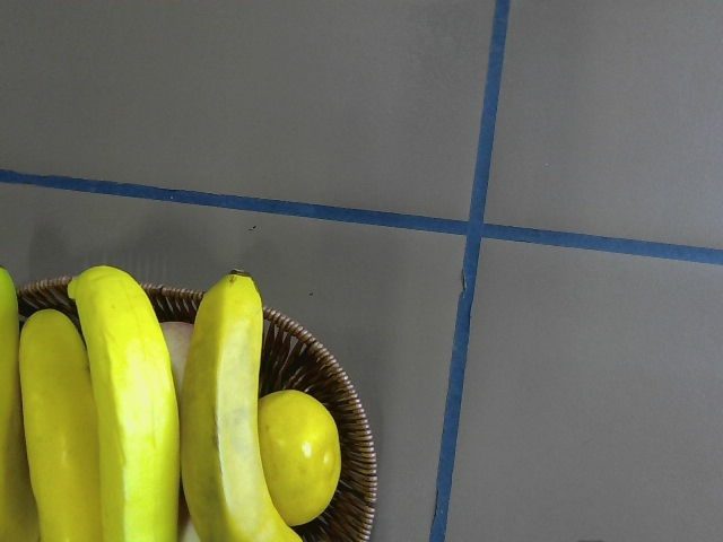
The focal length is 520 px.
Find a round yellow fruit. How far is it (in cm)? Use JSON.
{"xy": [299, 452], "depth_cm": 29.4}
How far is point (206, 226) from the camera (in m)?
0.388
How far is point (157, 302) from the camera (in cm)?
34.4
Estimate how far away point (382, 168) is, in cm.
37.8
